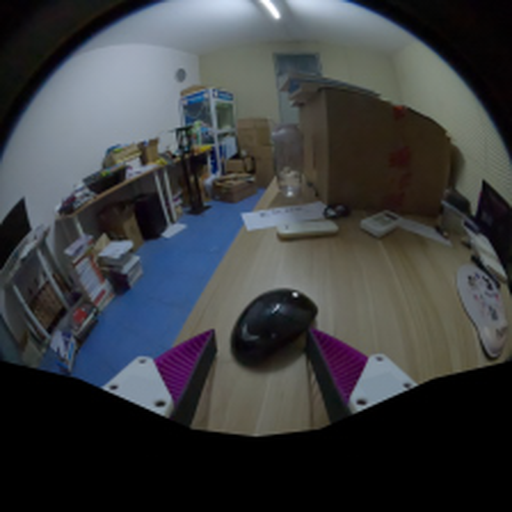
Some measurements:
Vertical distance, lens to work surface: 0.193 meters
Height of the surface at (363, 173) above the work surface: 0.104 meters
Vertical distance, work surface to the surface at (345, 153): 0.150 meters
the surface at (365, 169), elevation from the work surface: 0.115 meters
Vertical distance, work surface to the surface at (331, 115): 0.243 meters
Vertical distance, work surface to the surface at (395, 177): 0.106 meters
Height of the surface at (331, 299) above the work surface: 0.000 meters
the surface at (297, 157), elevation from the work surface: 0.120 meters
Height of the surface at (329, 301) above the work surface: 0.000 meters
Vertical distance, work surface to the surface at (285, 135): 0.186 meters
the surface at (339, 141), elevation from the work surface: 0.178 meters
